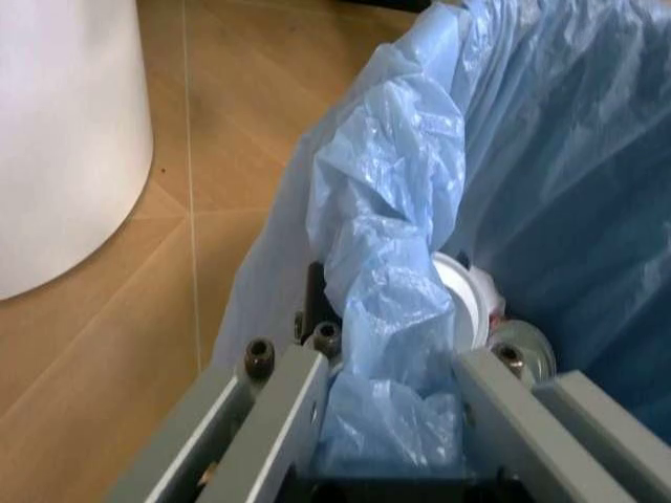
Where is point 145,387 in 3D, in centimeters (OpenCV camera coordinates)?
(-20.0, 10.7, 35.7)

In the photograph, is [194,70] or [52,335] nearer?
[52,335]

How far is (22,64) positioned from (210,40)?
413 mm

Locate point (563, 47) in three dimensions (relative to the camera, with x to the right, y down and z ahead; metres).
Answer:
(0.110, -0.074, 0.162)

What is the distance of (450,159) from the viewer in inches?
4.74

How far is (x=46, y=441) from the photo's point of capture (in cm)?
31.6

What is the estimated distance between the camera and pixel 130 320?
14.94 inches

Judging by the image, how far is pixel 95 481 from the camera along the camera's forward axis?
0.314 m

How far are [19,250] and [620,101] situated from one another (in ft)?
1.556

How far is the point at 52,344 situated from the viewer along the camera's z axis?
1.146 feet

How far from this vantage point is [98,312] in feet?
1.226

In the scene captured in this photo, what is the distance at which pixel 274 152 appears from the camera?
540 millimetres

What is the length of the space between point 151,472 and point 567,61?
20.7 cm

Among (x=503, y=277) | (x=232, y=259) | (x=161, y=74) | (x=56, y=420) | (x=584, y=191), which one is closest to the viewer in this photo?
(x=584, y=191)

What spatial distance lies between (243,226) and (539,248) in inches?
14.07

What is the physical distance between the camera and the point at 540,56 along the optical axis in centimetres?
16.6

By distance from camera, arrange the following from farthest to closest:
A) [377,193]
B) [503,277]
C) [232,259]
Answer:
[232,259], [503,277], [377,193]

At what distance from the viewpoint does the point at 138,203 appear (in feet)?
1.448

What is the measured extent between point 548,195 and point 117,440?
1.318 feet

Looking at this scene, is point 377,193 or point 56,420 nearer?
point 377,193

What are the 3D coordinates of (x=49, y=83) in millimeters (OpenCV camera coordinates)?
(-223, -99, 264)

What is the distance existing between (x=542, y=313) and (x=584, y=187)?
2.91 inches

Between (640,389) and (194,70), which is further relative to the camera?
(194,70)
